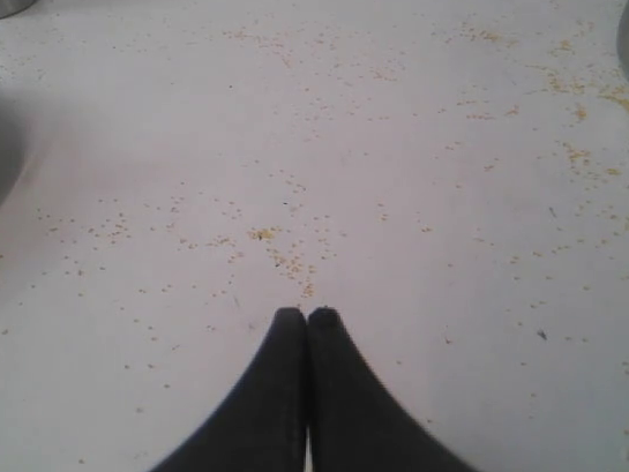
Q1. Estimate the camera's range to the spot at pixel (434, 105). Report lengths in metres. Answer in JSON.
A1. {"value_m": 0.370}

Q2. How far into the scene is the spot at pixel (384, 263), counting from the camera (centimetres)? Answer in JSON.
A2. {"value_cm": 28.4}

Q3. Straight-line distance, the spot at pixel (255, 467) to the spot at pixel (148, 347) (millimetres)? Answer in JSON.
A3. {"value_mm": 206}

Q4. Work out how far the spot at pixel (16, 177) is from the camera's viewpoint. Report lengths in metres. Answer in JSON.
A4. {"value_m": 0.349}

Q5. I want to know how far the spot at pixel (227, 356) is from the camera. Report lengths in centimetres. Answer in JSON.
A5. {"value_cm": 25.4}

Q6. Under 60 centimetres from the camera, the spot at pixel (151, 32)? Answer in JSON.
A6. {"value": true}

